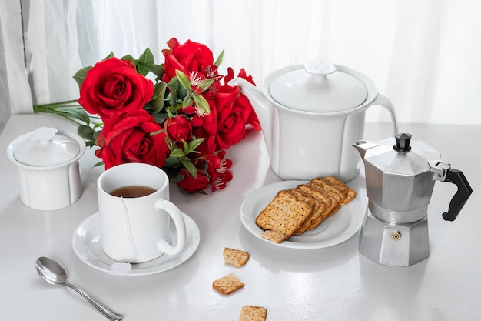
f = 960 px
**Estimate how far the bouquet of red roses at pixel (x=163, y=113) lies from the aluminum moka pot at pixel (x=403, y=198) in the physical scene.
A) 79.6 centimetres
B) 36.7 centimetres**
B

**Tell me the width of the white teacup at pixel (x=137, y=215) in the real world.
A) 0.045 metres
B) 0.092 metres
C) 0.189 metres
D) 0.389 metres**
B

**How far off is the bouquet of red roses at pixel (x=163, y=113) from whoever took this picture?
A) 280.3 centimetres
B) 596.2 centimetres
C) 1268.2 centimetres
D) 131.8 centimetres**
D

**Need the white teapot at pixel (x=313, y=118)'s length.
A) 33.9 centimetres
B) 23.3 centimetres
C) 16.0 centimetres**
B

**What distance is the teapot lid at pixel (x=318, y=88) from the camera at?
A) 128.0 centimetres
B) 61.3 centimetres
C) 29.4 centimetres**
A

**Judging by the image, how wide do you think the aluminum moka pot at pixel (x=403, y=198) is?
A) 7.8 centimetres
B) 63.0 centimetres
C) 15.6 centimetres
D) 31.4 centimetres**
C

